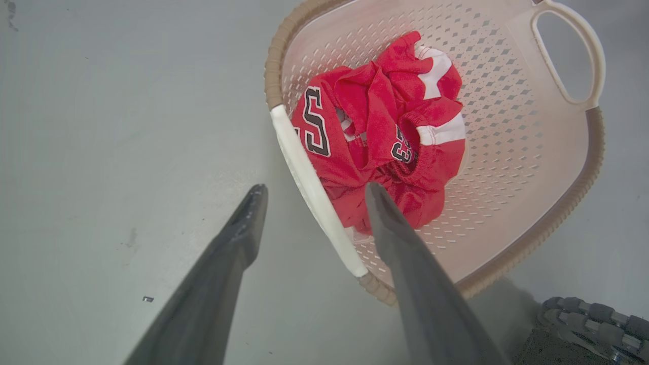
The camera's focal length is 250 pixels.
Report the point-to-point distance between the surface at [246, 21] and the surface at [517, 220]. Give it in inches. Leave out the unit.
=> 15.6
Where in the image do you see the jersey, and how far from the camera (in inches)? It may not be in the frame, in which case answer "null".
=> [374, 132], 10.8 inches
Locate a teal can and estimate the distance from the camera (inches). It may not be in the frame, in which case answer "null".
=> null
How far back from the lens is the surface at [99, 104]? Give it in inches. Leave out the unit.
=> 11.3
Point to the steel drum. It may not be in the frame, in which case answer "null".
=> null
